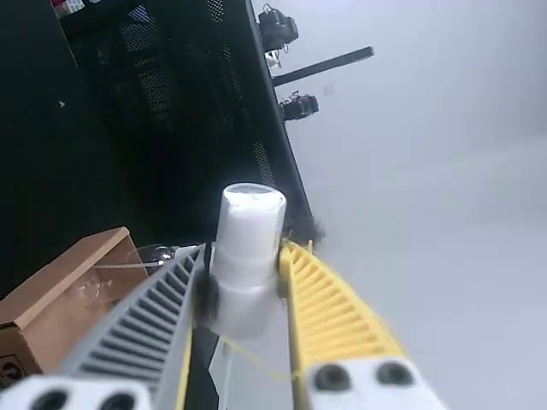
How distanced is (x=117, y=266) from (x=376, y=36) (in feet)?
4.305

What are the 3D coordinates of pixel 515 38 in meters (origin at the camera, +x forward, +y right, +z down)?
(1.320, 0.857, -0.548)

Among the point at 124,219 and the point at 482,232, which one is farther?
the point at 482,232

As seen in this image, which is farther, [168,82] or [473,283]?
[473,283]

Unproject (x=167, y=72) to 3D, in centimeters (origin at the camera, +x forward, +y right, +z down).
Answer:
(54.5, -13.6, -17.8)

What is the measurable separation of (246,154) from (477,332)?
750 millimetres

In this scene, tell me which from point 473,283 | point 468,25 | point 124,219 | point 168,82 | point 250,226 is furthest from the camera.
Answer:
point 468,25

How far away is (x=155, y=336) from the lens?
0.295ft

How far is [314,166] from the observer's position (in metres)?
1.562

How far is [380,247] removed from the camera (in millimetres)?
1358

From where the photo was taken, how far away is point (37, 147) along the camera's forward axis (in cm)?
36.2

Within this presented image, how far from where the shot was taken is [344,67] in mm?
1417

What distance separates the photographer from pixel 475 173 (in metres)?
1.472

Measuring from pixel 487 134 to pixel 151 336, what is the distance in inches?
63.30

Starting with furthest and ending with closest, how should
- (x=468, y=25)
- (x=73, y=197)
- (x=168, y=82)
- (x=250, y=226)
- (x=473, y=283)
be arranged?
(x=468, y=25), (x=473, y=283), (x=168, y=82), (x=73, y=197), (x=250, y=226)

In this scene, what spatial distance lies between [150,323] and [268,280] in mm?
41

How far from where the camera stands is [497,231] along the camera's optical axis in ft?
3.870

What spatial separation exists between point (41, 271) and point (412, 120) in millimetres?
1398

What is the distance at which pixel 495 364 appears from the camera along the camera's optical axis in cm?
84.1

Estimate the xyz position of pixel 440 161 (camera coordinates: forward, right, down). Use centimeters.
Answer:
(148.4, 67.1, -14.4)

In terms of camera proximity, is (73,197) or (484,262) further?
(484,262)

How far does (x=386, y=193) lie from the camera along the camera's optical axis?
158.5cm

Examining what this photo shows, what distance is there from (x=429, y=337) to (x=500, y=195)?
634mm
